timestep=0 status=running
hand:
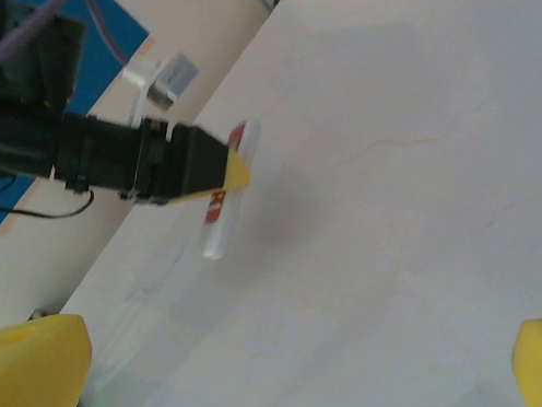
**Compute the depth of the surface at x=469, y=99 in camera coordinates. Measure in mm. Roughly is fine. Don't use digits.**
four hundred one millimetres

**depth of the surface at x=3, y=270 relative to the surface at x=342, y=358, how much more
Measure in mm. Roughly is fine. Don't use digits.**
three hundred fifty-three millimetres

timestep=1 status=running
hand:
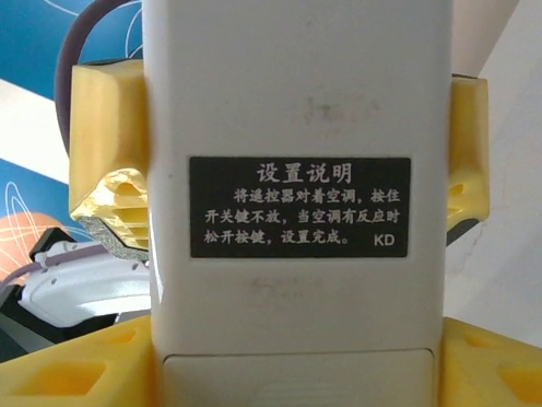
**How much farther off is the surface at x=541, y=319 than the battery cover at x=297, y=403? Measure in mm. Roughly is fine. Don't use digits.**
two hundred ninety-one millimetres

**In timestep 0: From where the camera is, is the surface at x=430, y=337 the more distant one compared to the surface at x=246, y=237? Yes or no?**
no

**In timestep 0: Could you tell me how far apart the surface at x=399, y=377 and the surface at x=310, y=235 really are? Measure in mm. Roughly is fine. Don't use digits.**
one hundred sixty-six millimetres

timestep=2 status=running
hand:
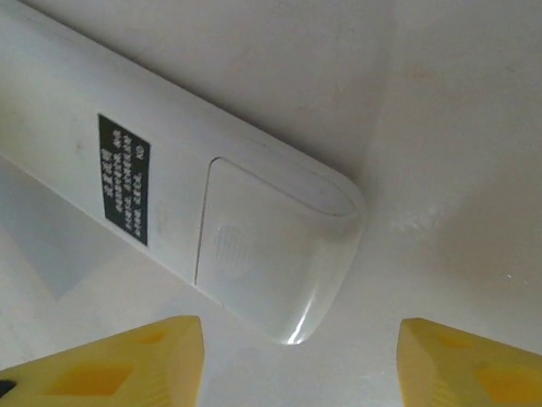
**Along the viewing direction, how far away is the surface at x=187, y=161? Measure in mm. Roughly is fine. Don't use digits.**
one hundred millimetres

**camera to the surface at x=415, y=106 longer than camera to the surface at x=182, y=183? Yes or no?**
no

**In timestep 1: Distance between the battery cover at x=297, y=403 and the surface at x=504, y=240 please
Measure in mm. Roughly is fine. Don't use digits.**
four hundred forty-eight millimetres

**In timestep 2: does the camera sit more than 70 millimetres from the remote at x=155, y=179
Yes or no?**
yes

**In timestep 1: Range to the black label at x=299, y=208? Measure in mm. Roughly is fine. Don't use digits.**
seventy-three millimetres

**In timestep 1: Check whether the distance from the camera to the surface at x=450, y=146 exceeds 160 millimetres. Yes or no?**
no

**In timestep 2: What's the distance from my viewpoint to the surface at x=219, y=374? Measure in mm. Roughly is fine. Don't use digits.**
one hundred eighty-seven millimetres

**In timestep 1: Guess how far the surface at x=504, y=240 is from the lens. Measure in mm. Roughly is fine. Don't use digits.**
four hundred fifty-two millimetres

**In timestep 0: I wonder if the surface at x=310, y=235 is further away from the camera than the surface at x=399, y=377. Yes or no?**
yes

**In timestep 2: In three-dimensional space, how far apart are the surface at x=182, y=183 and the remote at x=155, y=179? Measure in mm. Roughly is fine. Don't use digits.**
nine millimetres

